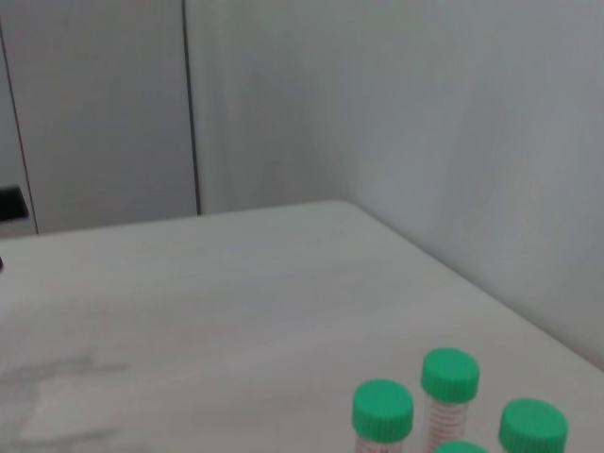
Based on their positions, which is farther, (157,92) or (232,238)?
(157,92)

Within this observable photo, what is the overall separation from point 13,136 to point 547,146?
1.130 meters

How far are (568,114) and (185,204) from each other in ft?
3.583

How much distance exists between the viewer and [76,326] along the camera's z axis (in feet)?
1.509

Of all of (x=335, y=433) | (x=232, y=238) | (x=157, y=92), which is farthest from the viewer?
(x=157, y=92)

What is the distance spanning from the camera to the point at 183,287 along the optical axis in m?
0.520

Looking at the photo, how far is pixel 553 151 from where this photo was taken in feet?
1.434

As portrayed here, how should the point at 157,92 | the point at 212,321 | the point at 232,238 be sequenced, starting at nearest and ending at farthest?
the point at 212,321
the point at 232,238
the point at 157,92

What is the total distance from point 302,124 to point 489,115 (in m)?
0.374

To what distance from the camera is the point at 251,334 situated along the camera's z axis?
452mm

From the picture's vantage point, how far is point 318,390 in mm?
393

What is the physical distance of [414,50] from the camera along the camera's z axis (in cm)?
56.6

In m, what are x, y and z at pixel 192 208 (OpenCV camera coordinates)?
(-0.286, -0.049, 1.404)

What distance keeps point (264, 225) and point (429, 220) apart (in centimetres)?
18.8

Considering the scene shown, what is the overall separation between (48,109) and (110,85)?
0.451 ft

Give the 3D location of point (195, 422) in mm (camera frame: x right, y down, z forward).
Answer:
(-71, 123, 363)

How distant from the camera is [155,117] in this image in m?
1.301

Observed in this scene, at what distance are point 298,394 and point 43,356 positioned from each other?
0.192 m

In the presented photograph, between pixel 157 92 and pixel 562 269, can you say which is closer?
pixel 562 269

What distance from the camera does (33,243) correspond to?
1.958 ft

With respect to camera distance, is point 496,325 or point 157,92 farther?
point 157,92

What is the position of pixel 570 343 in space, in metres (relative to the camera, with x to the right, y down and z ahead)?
(0.204, 0.090, 0.450)

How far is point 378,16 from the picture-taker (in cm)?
61.1
